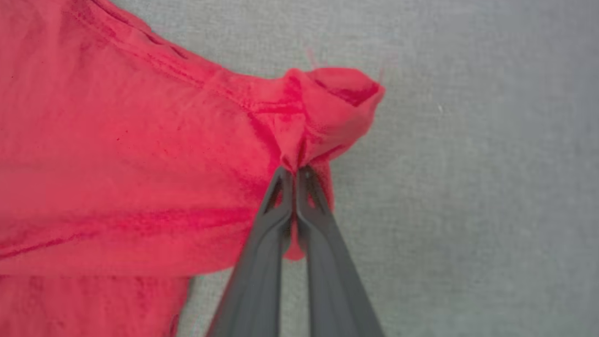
Q1. depth from camera for pixel (124, 329)
A: 15.5 centimeters
B: 8.5 centimeters
A1. A

Q2. How far are pixel (124, 329) and pixel (181, 145) from each other?
A: 23.0 centimeters
B: 11.4 centimeters
A2. B

Q3. Need depth of pixel (181, 145) from the camera.
A: 8.1 centimeters
B: 4.1 centimeters
C: 16.0 centimeters
A3. C

